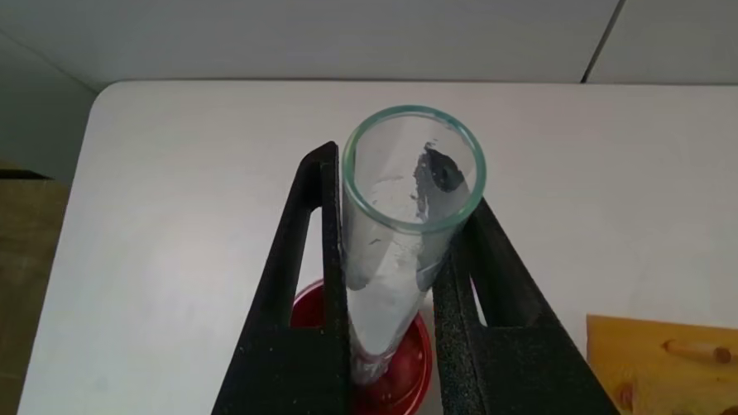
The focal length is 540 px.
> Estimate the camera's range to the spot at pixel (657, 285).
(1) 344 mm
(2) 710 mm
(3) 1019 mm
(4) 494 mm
1
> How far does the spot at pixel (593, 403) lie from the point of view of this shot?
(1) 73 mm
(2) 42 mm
1
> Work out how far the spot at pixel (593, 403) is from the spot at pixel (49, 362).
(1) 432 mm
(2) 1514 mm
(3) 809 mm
1
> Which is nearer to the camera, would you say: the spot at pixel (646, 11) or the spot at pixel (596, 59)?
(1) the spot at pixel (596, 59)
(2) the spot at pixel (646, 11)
2
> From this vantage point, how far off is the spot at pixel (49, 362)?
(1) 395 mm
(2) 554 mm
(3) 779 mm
1
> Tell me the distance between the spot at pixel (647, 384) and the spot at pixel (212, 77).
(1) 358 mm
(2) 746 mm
1
